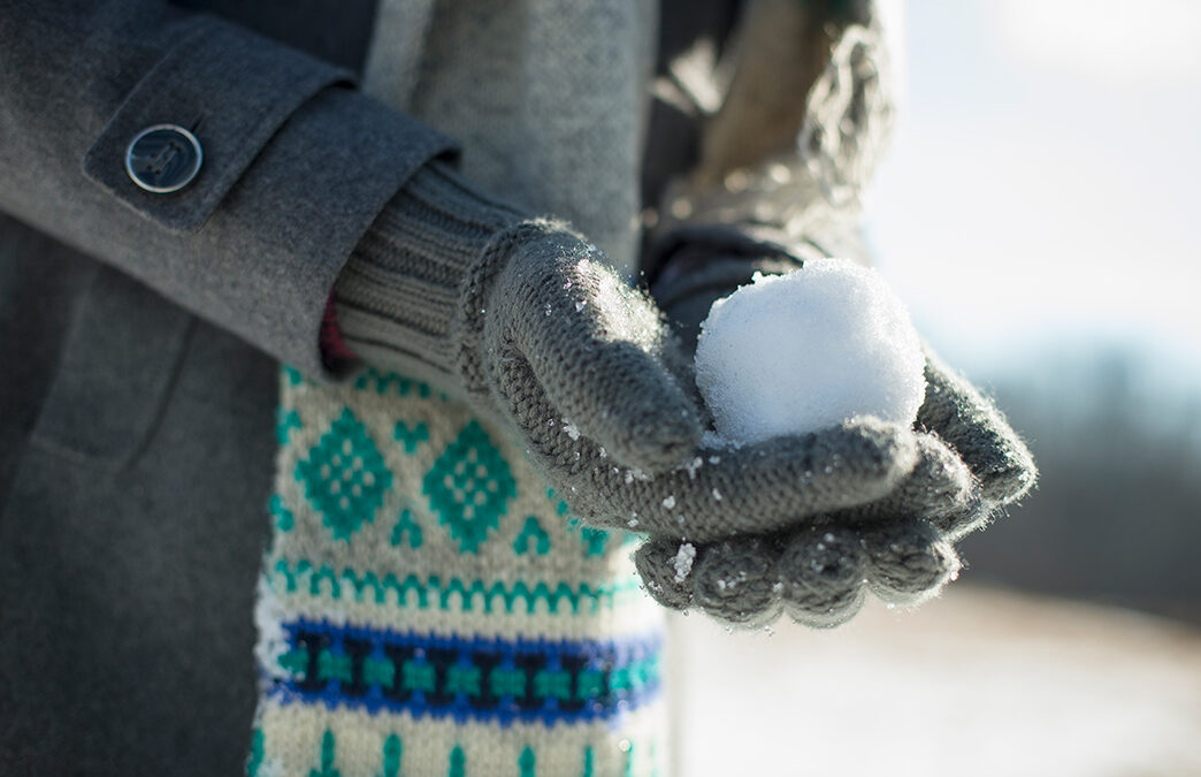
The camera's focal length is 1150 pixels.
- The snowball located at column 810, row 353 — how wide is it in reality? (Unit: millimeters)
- 72 mm
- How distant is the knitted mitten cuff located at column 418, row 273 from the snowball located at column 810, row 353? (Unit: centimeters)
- 13.9 cm
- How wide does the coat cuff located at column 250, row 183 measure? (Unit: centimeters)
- 12.6 cm
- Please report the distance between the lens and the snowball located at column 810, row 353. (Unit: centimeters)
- 37.0 cm
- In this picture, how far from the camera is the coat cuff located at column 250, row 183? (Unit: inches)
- 15.8 in
